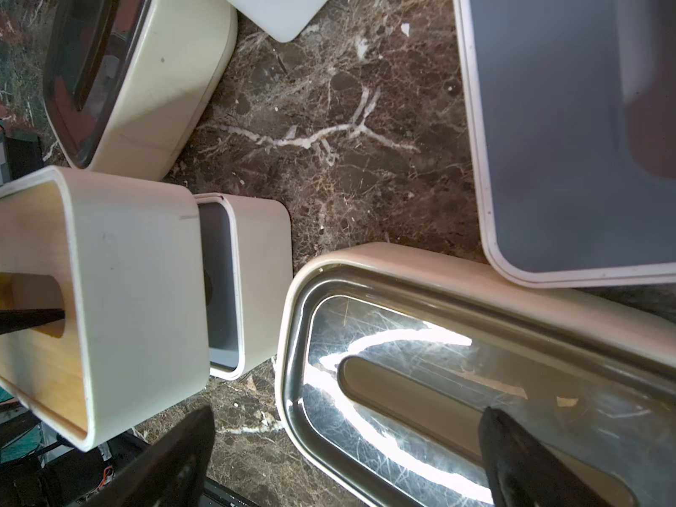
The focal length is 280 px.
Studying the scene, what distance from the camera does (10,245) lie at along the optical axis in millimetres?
178

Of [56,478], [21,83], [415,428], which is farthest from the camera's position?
[21,83]

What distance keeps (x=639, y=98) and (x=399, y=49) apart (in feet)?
0.439

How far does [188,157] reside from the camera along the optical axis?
294 millimetres

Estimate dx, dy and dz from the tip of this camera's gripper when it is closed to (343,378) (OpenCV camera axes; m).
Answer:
(0.001, 0.008, 0.054)

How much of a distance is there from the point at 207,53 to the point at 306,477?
0.348 meters

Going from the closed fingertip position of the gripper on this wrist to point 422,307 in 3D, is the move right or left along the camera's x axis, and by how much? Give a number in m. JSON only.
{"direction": "right", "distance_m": 0.035}

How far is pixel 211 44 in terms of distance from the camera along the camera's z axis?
22.7cm

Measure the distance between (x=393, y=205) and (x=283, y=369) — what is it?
0.121 metres

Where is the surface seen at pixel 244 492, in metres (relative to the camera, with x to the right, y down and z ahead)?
(-0.100, 0.240, 0.302)

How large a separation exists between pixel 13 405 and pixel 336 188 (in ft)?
0.830

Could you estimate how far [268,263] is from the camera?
0.706 feet

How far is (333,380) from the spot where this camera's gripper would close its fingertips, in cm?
5.7

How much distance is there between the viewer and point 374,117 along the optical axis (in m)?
0.198

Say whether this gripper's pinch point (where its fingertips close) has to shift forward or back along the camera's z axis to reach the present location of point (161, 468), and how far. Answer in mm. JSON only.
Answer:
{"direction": "back", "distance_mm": 26}

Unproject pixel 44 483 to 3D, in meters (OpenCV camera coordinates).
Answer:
(-0.394, 0.287, 0.381)

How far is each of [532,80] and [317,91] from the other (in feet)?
0.497

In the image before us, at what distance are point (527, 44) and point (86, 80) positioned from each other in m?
0.322

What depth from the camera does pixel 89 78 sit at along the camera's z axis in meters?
0.245

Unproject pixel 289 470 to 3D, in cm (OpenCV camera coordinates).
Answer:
(-4.6, 19.3, 26.7)

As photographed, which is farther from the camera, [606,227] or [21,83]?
[21,83]

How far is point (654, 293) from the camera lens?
137 millimetres

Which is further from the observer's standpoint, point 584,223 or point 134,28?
point 134,28

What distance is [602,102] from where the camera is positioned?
0.097 metres

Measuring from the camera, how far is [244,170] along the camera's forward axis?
259 millimetres

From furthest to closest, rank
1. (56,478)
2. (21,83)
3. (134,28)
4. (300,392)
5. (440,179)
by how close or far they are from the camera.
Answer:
(21,83) → (56,478) → (134,28) → (440,179) → (300,392)

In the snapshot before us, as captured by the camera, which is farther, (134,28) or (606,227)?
(134,28)
